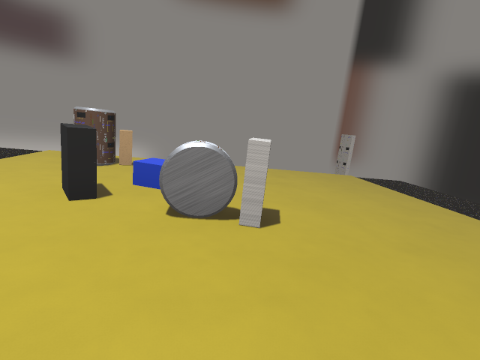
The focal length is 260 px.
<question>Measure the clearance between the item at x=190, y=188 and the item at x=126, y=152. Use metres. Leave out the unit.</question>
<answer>0.283</answer>
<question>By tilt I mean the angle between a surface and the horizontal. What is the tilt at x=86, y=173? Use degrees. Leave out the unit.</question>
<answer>90</answer>
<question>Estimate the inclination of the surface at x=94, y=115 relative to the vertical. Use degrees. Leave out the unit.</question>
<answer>0</answer>
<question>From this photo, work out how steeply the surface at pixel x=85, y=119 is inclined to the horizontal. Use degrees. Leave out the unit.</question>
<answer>90</answer>
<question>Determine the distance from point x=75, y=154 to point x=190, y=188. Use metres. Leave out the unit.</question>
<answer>0.140</answer>
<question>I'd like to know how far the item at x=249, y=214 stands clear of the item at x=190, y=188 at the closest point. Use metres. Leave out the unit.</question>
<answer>0.008</answer>
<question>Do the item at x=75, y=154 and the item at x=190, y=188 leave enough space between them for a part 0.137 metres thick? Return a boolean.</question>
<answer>false</answer>
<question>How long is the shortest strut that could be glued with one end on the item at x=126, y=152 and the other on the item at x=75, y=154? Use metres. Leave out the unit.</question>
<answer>0.188</answer>
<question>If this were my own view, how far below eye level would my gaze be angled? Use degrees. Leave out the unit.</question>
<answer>12</answer>
